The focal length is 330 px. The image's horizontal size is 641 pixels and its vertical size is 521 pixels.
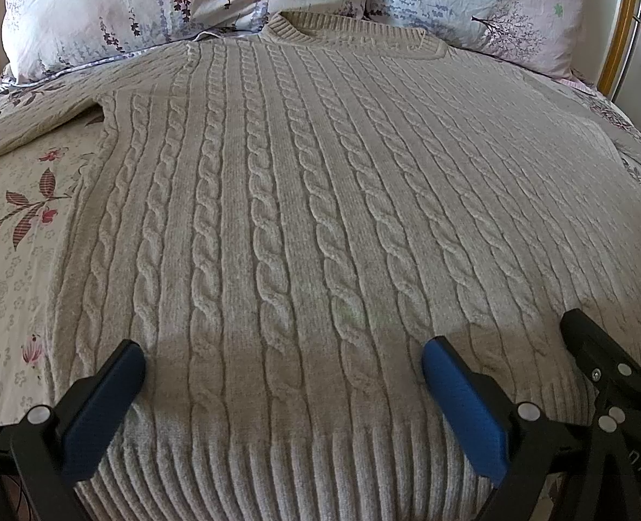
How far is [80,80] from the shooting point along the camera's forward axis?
0.28 metres

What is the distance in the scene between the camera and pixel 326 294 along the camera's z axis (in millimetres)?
122

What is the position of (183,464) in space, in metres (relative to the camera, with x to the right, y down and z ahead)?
(-0.041, 0.064, 0.082)

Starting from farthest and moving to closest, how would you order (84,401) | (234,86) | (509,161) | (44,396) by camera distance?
(234,86), (509,161), (44,396), (84,401)

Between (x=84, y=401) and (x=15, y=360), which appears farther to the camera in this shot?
(x=15, y=360)

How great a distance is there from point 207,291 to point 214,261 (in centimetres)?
1.4

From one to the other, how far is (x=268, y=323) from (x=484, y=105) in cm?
27.4

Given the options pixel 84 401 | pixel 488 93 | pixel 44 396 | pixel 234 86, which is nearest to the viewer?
pixel 84 401

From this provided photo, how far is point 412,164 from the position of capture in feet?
0.57

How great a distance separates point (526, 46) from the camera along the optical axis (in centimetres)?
36.9

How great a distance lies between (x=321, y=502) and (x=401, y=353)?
5.7 centimetres

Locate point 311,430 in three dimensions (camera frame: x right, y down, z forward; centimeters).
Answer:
(-0.2, 5.3, 9.4)

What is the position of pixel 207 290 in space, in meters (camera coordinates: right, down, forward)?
(-0.042, 0.011, 0.119)

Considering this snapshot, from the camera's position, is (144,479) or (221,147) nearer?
(144,479)

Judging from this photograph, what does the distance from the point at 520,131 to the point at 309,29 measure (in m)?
0.27

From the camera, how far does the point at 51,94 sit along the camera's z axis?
26.0cm

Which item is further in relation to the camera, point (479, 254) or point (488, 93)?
point (488, 93)

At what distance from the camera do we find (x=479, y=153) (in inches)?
7.62

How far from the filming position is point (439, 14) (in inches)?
13.70

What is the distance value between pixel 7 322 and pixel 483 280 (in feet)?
0.72

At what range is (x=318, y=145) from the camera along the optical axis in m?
0.18

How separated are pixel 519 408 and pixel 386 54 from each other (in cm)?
35.6

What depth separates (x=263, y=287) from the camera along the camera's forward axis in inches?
4.76
